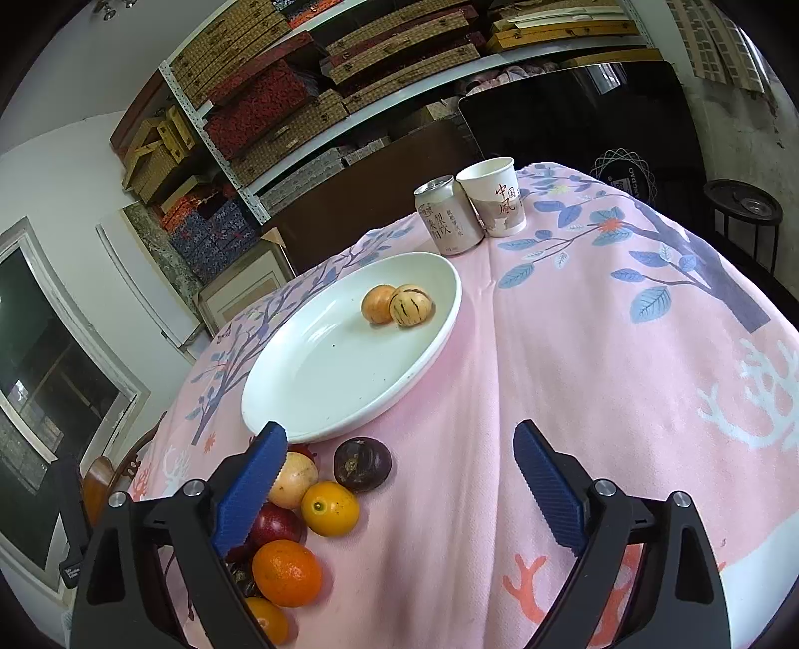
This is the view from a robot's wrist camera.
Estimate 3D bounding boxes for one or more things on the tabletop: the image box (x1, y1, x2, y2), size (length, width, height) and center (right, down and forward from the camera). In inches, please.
1. yellow orange fruit: [301, 481, 360, 537], [1.3, 1.0, 1.4], [-1.5, 4.5, 6.3] in

